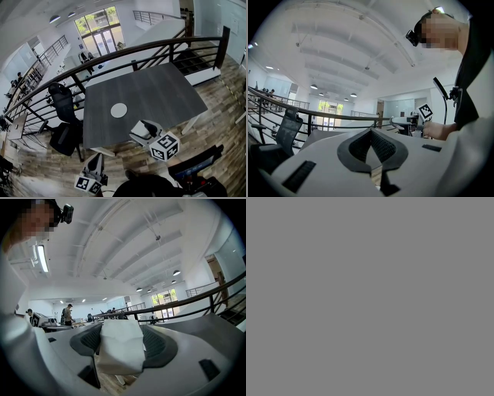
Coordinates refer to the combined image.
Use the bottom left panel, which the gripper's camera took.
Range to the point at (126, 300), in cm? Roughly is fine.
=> Its depth is about 633 cm.
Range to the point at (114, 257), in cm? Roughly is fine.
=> Its depth is about 286 cm.
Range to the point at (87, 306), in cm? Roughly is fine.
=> Its depth is about 643 cm.
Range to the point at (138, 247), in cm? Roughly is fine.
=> Its depth is about 250 cm.
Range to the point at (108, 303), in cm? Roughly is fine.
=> Its depth is about 652 cm.
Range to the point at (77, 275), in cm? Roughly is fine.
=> Its depth is about 292 cm.
